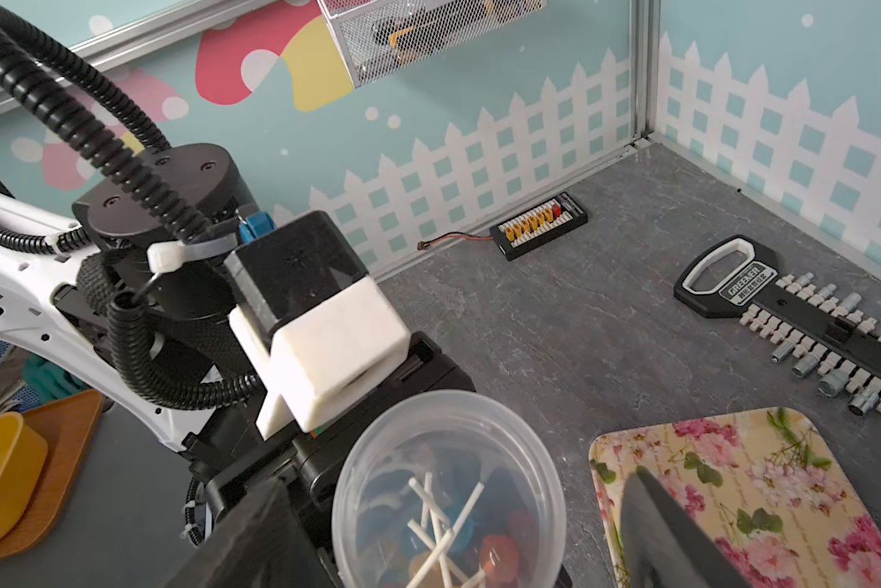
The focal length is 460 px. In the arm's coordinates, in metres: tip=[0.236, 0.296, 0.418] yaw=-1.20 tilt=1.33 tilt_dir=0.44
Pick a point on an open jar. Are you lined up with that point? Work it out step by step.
Open jar: pixel (543, 497)
Spot straight below the gripper: (475, 560)
Gap right in the picture ~ 0.017 m
Gap up in the picture ~ 0.011 m
Picture right, in the arm's axes = (cos(yaw), sin(yaw)) = (cos(-1.20), sin(-1.20)) = (0.362, -0.932)
Picture up, in the arm's axes = (-sin(yaw), cos(yaw)) = (0.932, 0.362)
Move = gap right * picture right + gap up * picture up = 0.017 * (0.362, -0.932) + 0.011 * (0.932, 0.362) = (0.016, -0.012) m
New position = tip + move = (0.236, 0.296) + (0.016, -0.012) = (0.252, 0.284) m
Length of the move = sqrt(0.016**2 + (-0.012)**2) = 0.02000 m
Lined up (within 0.02 m)? 0.02000 >= 0.02, so no
